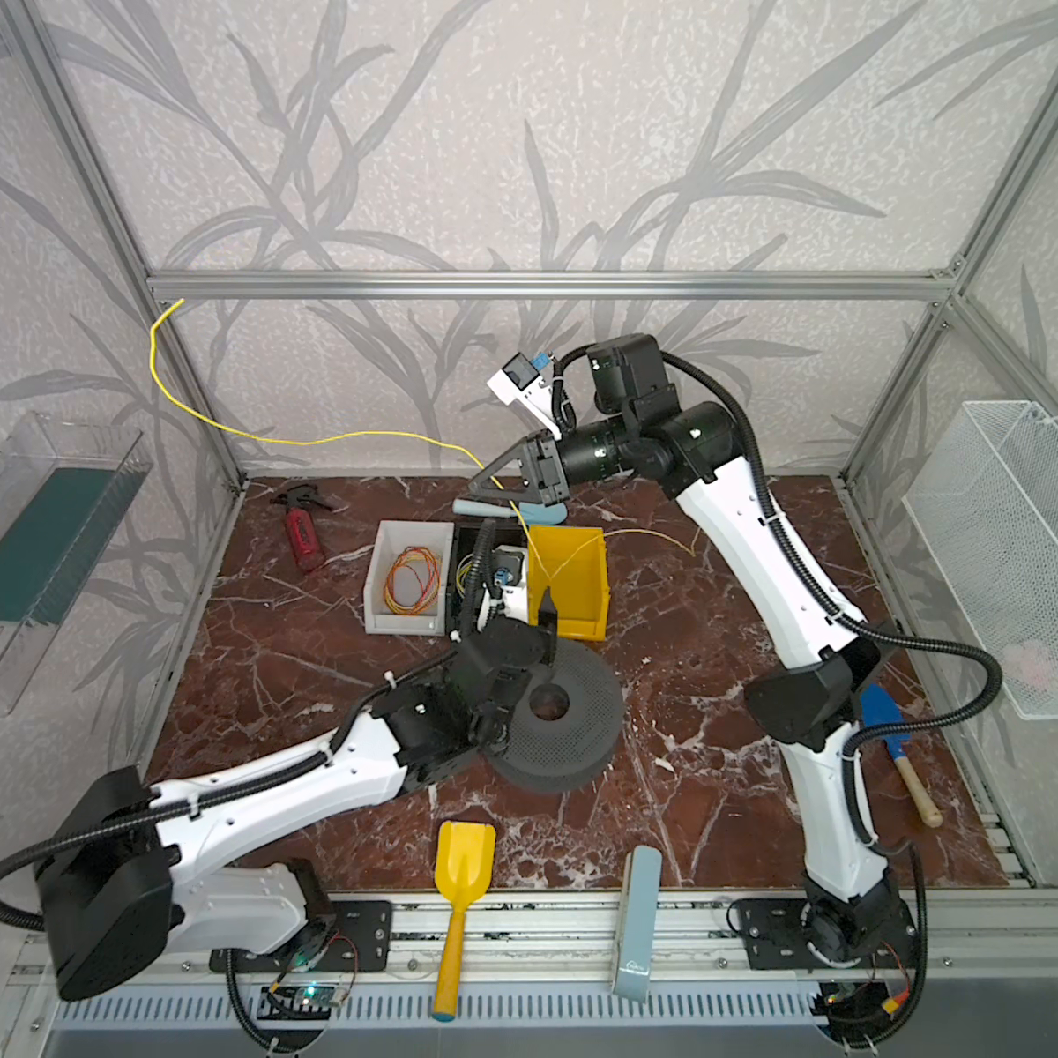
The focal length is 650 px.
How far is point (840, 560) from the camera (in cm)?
112.6
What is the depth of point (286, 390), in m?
1.13
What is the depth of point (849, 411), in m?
1.18
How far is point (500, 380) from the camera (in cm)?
64.0
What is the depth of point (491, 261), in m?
0.96
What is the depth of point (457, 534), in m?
1.05
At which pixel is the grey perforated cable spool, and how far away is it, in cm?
(588, 733), 84.7 cm
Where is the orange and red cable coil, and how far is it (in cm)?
(411, 585), 101.3 cm
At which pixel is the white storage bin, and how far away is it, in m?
(409, 577), 1.015 m
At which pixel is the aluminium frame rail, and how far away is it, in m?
(923, 288), 0.969 m
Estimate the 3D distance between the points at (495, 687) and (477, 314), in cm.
67.1
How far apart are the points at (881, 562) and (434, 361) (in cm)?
86.8
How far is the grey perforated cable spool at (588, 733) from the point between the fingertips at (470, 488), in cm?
37.8
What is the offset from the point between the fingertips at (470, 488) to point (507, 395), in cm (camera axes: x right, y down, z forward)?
3.9, -8.9, -4.0
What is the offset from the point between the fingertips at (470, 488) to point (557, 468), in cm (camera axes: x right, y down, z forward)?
8.8, -1.4, -6.1
